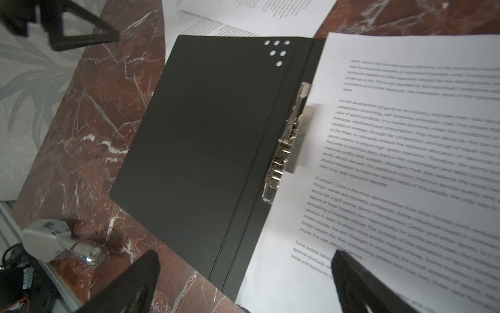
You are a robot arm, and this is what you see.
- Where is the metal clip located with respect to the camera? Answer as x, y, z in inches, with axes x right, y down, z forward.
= (1.5, 0.6, 8.0)
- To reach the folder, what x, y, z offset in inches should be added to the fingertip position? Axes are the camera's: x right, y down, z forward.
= (-1.4, -2.5, 5.9)
